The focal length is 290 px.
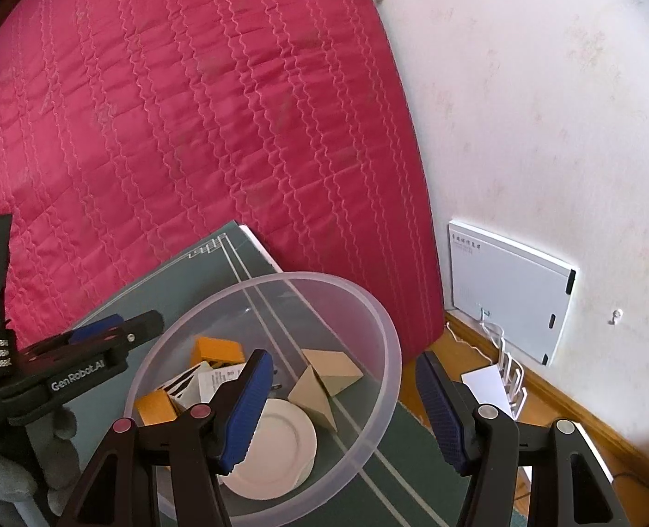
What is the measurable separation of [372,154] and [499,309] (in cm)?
55.0

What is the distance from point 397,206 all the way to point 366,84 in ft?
1.08

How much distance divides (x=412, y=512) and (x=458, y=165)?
72.0cm

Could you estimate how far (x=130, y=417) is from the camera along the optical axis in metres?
0.16

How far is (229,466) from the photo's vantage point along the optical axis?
5.9cm

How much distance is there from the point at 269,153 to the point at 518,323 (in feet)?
2.50

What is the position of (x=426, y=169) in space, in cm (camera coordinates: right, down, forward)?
(28.3, -26.7, 73.7)

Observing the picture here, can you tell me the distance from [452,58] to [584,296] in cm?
60.6

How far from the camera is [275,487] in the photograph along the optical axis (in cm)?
11.4

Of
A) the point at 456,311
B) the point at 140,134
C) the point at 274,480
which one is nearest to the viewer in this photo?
the point at 274,480

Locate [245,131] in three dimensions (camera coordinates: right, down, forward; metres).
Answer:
(-0.163, -0.269, 0.523)

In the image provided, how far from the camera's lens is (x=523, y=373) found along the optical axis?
2.183 feet

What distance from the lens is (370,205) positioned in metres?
0.69

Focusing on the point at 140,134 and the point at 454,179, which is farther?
the point at 454,179

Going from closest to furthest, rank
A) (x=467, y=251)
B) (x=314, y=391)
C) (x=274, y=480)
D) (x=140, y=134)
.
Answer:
1. (x=274, y=480)
2. (x=314, y=391)
3. (x=140, y=134)
4. (x=467, y=251)

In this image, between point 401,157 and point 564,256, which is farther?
point 401,157

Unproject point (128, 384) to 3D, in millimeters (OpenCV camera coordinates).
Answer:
(-228, 132, 248)

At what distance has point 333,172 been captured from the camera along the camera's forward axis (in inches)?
24.62

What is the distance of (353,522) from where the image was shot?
10.5 cm

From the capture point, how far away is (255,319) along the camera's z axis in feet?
0.90

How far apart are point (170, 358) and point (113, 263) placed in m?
0.40

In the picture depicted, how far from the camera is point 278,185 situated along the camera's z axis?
23.15 inches
